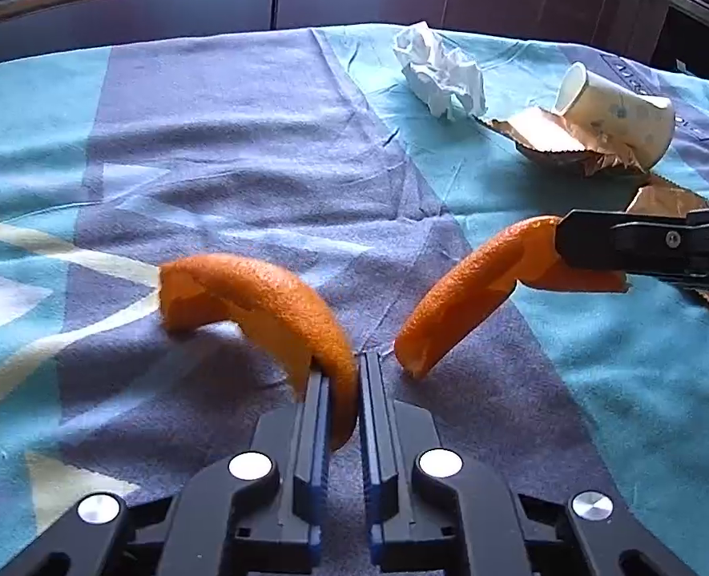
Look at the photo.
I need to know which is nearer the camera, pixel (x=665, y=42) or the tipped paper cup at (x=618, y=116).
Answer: tipped paper cup at (x=618, y=116)
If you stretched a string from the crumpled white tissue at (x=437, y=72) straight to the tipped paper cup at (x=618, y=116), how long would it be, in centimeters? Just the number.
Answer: 11.7
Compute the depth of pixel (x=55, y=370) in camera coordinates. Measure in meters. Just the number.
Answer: 0.136
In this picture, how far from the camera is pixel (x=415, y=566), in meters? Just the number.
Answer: 0.072
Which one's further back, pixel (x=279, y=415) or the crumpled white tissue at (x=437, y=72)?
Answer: crumpled white tissue at (x=437, y=72)
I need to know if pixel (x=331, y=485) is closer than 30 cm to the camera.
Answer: Yes
